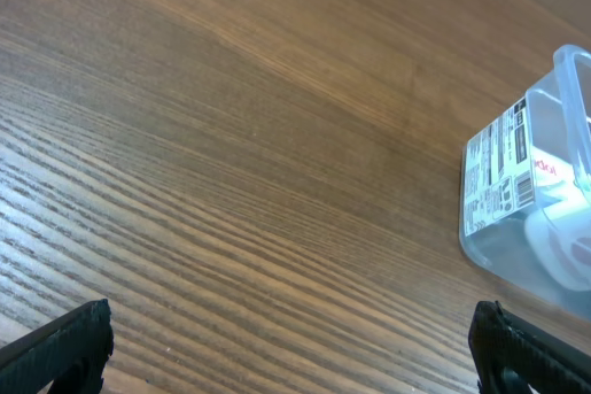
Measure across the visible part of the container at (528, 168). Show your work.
Physical span ≈ 17.2 cm
Edge pixels: (560, 49), (560, 304)
Span in the image = 304 - 49 = 255 px
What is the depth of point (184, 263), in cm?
18.6
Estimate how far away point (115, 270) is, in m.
0.173
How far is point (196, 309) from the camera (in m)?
0.178
